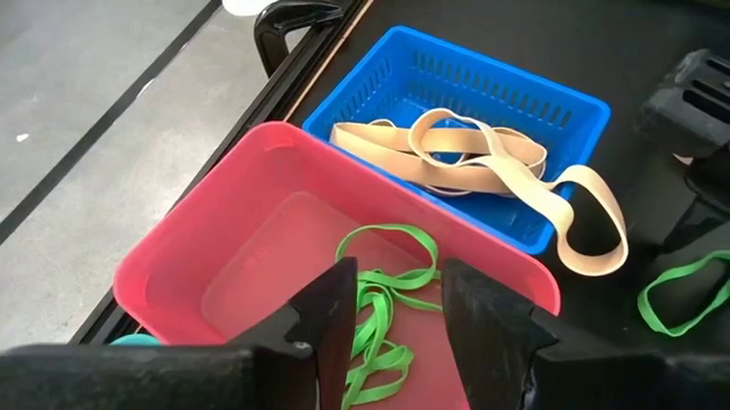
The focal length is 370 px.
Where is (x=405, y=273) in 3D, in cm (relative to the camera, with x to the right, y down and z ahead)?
(2.3, 4.0, 22.8)

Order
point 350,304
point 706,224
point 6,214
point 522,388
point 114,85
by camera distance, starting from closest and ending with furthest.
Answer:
point 522,388 → point 350,304 → point 706,224 → point 6,214 → point 114,85

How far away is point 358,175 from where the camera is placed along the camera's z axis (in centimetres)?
20.5

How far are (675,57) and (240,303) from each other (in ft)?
1.268

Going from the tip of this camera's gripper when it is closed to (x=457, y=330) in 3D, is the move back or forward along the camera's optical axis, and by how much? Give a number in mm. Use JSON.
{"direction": "back", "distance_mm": 19}

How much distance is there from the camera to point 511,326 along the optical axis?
0.065 m

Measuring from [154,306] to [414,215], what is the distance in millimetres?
144

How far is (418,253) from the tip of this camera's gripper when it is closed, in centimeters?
12.1

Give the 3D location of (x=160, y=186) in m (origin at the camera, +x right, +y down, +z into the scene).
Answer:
(-0.704, -0.076, 1.242)

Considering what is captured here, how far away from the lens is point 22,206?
1253 mm

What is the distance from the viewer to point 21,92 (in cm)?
151.6

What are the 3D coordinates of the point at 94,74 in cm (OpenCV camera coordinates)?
(-115.0, -56.3, 153.1)

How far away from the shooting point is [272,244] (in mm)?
250

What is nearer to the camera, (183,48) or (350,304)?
(350,304)

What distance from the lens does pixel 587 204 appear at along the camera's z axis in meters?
0.249

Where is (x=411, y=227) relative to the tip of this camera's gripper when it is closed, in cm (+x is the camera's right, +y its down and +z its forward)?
(1.4, -0.9, 10.1)

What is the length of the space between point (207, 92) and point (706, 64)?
1532 mm

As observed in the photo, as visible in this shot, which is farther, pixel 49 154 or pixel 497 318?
pixel 49 154

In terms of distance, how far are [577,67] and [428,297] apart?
234 mm

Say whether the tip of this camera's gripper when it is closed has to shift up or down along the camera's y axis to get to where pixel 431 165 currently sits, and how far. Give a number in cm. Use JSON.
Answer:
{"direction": "up", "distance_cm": 4.7}

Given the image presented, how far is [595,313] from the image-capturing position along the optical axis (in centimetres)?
21.7

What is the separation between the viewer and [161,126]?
53.76 inches

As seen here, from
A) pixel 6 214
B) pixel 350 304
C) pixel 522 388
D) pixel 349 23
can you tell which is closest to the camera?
pixel 522 388

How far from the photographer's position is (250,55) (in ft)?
4.934

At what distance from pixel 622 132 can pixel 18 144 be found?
1.891 m

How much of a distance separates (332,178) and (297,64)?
0.450 ft

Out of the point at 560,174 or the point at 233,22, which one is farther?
the point at 233,22
